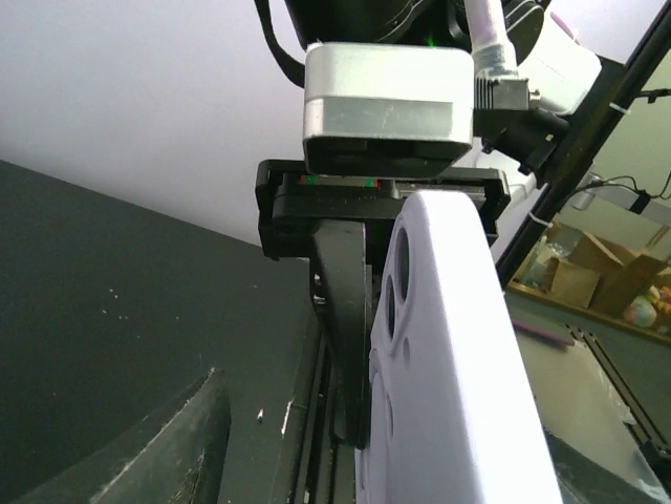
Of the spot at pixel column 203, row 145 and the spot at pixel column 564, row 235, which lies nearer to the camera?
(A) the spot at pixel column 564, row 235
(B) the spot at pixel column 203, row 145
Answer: B
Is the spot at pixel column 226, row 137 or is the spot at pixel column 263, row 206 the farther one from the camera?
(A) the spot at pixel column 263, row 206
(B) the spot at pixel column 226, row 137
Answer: B
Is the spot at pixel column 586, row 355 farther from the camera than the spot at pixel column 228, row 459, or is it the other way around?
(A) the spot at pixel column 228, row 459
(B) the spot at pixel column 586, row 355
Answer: B
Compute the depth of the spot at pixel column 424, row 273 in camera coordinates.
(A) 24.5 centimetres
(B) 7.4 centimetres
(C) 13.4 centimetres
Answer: B
